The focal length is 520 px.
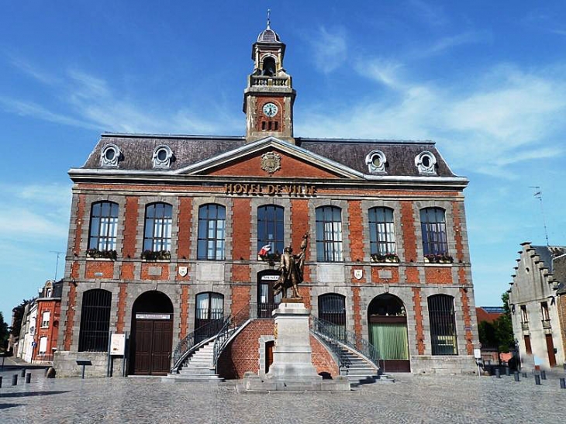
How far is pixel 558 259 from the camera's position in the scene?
35.7 metres

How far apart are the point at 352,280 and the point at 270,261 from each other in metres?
4.83

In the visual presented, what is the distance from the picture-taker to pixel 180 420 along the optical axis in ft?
39.3

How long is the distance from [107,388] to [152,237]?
36.4ft

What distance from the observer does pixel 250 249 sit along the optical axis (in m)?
29.9

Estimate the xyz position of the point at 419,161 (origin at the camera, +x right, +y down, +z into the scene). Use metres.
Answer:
(8.57, -3.16, 32.84)

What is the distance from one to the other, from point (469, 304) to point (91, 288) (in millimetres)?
21317

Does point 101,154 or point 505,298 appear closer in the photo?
point 101,154

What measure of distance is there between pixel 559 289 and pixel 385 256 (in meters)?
11.8

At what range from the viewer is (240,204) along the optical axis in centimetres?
3066

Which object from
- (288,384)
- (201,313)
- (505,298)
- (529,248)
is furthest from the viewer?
(505,298)

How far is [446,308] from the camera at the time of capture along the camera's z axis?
30312 millimetres

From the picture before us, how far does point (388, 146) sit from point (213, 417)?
24987 mm

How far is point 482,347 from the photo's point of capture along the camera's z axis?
57.8 m

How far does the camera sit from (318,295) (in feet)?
96.9

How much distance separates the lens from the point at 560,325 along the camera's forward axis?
32.3 m

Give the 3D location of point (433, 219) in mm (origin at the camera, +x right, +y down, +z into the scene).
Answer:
(9163, 471, 31859)

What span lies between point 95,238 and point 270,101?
13.8m

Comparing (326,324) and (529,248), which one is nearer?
(326,324)

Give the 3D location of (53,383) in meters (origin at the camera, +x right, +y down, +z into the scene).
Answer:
(-10.27, 7.65, 23.42)

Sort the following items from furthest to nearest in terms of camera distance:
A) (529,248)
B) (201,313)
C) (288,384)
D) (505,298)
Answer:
(505,298) → (529,248) → (201,313) → (288,384)

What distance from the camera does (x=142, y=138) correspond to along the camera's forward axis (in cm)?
3266
